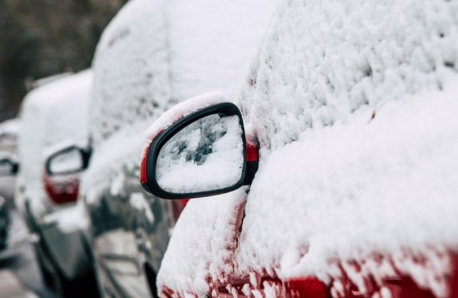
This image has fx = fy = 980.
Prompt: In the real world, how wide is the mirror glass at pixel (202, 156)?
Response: The breadth of the mirror glass at pixel (202, 156) is about 18 centimetres.

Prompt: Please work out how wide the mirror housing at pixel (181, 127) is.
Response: The real-world width of the mirror housing at pixel (181, 127) is close to 20 centimetres.

